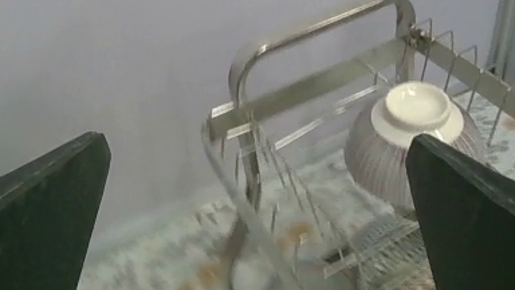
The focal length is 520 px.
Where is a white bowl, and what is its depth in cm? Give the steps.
Position in the image: (413, 110)
Opposite edges: (355, 181), (460, 109)
Size in the image = √((460 − 355)² + (181 − 109)²) = 127 px
True size ≈ 10.0 cm
Depth = focal length × true size / size in the image = 520 × 10.0 / 127 = 40.9 cm
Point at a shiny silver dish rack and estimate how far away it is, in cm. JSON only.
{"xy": [243, 152], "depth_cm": 45.4}
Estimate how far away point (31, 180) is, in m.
0.10
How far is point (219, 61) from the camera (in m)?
0.73
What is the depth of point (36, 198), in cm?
10.3
